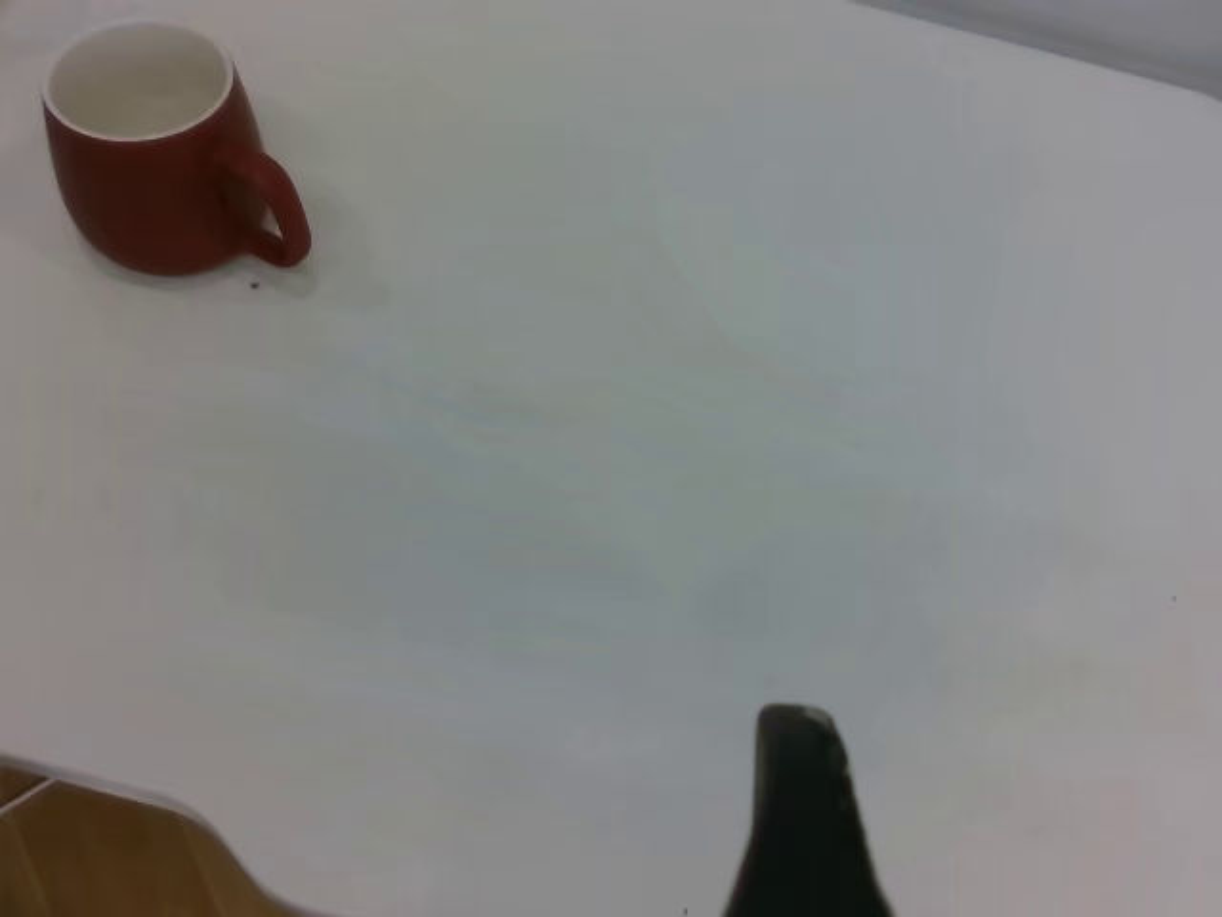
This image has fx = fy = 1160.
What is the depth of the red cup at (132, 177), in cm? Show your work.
True size ≈ 9.5 cm
Edges: (67, 210), (254, 118)
Apparent size = √((254 - 67)² + (210 - 118)²) = 208 px
Distance = focal length · true size / apparent size = 1160 · 9.5 / 208 = 53.0 cm
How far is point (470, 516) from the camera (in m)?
0.516
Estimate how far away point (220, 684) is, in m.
0.468
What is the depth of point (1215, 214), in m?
0.655
